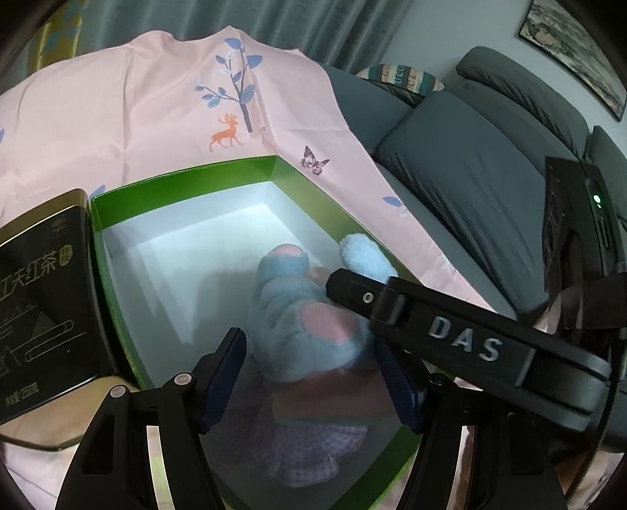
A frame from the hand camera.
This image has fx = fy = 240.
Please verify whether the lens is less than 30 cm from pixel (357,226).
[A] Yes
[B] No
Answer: [A]
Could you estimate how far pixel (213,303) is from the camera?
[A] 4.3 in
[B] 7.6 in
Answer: [B]
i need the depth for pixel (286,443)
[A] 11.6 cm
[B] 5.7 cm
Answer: [A]
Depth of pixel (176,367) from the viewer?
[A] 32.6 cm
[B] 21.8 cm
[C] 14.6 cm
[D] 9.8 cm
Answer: [C]
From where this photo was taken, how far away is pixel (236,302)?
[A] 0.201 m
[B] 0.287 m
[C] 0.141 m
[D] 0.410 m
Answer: [A]
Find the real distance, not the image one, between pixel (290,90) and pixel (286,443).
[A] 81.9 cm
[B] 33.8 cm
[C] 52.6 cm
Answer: [C]
